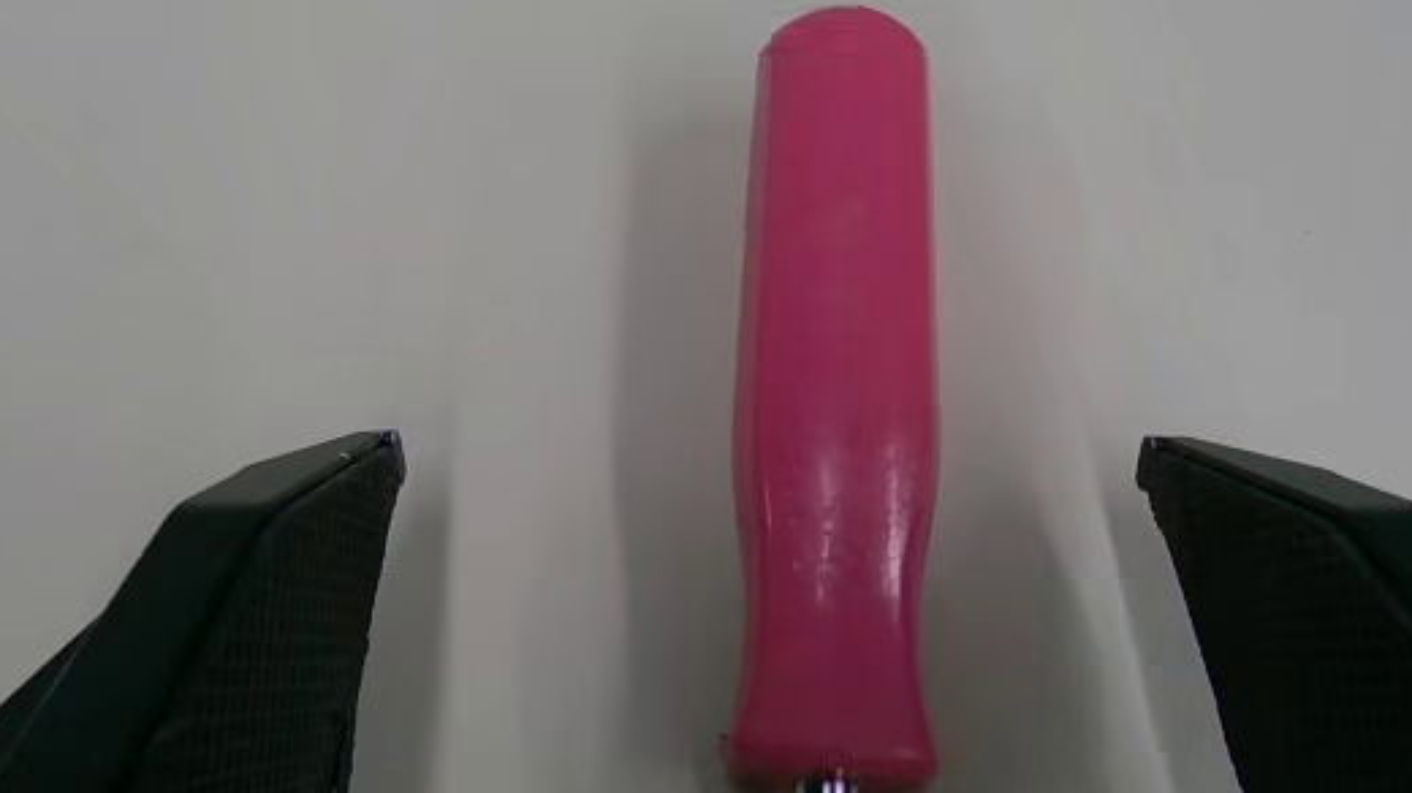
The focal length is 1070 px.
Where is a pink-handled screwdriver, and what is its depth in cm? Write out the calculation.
Location: (837, 414)
Opposite edges: (736, 508), (932, 510)
Size in pixels = sqrt((932 - 736)**2 + (510 - 508)**2) = 196 px
Physical size ~ 1.8 cm
Distance from the camera = focal length * physical size / size in pixels = 1070 * 1.8 / 196 = 9.8 cm
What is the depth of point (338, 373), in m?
0.12
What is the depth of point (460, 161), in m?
0.13
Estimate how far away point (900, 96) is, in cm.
11.1
